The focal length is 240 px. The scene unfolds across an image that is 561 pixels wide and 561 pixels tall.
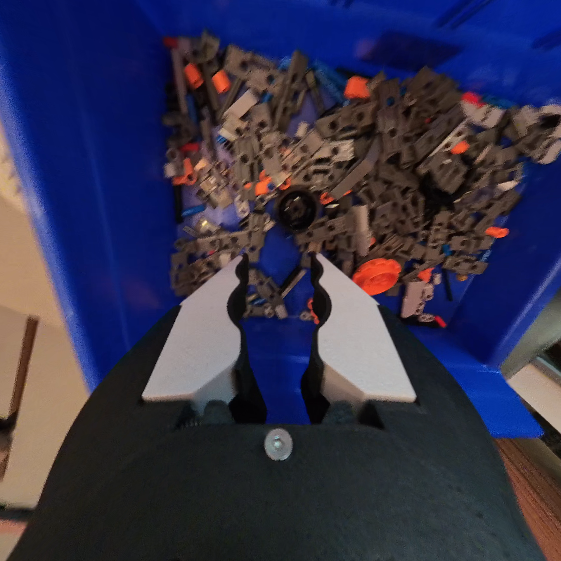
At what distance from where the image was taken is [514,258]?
18.4 cm

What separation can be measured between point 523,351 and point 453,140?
23.8cm

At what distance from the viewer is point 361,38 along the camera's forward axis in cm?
11.3

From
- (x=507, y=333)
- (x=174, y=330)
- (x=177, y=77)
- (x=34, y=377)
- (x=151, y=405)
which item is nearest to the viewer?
(x=151, y=405)

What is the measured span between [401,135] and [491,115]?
62 millimetres

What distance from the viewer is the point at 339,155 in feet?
0.499

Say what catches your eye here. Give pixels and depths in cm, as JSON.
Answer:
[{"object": "blue bin", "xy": [91, 182], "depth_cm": 9.5}]

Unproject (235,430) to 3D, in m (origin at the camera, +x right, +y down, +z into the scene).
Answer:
(-0.010, 0.033, 0.051)

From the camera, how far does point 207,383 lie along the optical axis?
2.55 inches

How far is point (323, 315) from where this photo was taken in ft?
0.332

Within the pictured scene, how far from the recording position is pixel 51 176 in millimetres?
79

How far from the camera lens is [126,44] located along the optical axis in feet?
0.335

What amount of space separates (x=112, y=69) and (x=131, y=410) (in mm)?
129

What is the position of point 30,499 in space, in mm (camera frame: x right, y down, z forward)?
(-890, 778, 838)

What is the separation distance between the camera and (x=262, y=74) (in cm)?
13.5

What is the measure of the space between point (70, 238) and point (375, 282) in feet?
0.627

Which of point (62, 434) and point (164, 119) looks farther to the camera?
point (62, 434)

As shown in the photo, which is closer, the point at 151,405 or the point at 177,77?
the point at 151,405
